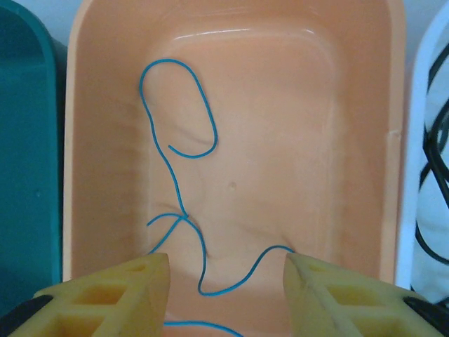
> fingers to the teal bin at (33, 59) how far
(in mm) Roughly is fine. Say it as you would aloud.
Two hundred thirty-one millimetres
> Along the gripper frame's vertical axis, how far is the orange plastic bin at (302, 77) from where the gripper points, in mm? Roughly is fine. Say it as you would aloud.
Forty-five millimetres up
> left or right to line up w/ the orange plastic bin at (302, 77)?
Right
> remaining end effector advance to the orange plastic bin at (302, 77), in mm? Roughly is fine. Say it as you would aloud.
One hundred seventeen millimetres
